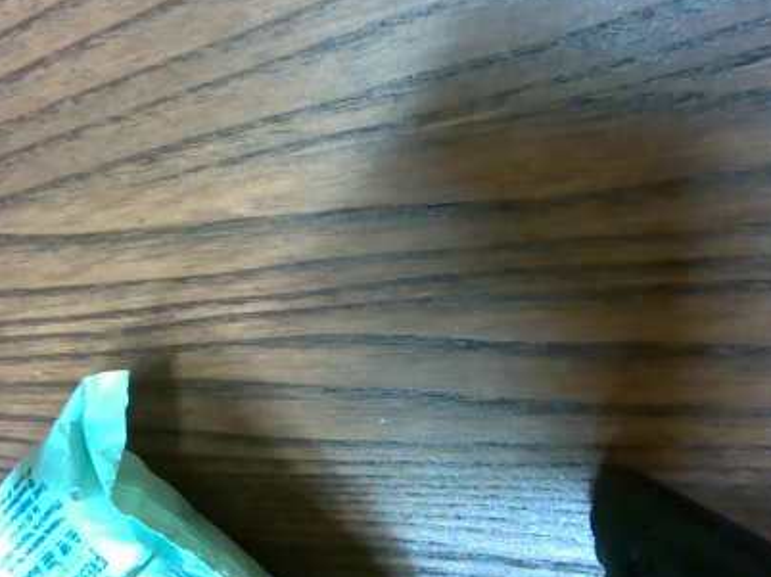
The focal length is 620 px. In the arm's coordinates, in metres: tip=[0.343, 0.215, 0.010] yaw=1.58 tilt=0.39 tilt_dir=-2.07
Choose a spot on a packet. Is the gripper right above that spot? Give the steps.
Packet: at (94, 543)
Going straight down, the gripper lands at: (335, 436)
Error right in the picture ≈ -0.033 m
Error up in the picture ≈ -0.013 m
Picture right, in the arm's axes = (cos(yaw), sin(yaw)) = (cos(1.58), sin(1.58)) = (-0.009, 1.000)
Picture up, in the arm's axes = (-sin(yaw), cos(yaw)) = (-1.000, -0.009)
Move = error right × picture right + error up × picture up = -0.033 × (-0.009, 1.000) + (-0.013) × (-1.000, -0.009) = (0.013, -0.033) m
Goal = tip + move = (0.343, 0.215) + (0.013, -0.033) = (0.356, 0.182) m
Length of the move = √(0.013² + (-0.033)²) = 0.035 m
Lined up (within 0.02 m)? 0.035 ≥ 0.02, so no
